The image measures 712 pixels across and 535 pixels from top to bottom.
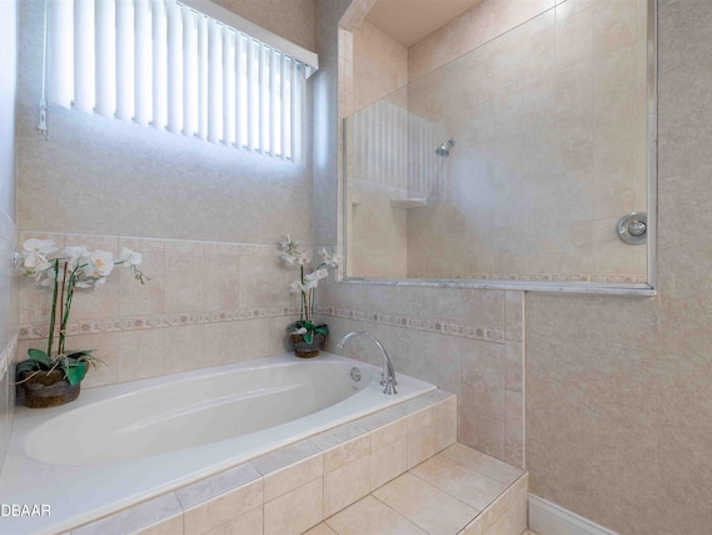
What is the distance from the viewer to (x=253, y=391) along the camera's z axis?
5.71ft

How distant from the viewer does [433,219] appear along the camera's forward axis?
7.80 feet

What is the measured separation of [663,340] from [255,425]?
1.64m

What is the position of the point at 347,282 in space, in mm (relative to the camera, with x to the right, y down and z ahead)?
(-55, 91, 2009)

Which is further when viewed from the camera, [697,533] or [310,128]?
[310,128]

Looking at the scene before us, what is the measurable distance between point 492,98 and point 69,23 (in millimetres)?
2194

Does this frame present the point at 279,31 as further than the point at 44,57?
Yes

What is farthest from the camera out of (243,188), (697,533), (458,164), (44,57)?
(458,164)

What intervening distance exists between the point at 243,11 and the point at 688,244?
2.33 meters

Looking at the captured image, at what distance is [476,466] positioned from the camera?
126 cm

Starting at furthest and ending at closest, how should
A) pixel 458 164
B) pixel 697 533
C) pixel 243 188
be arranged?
1. pixel 458 164
2. pixel 243 188
3. pixel 697 533

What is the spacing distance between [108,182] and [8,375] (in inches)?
34.1

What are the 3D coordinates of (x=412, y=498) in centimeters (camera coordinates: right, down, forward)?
(18, 74, 108)

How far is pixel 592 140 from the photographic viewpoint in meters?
1.73

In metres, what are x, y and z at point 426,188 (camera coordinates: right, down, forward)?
(0.50, -0.57, 2.41)

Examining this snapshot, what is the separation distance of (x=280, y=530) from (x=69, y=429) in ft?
2.98

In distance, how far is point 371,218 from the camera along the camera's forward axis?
89.6 inches

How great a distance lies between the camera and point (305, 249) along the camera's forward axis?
7.16ft

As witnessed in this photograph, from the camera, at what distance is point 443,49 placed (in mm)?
2511

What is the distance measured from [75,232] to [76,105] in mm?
548

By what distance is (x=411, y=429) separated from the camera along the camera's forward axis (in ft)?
4.07

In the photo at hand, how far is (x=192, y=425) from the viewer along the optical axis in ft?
4.91

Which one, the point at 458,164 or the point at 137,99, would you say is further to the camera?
the point at 458,164
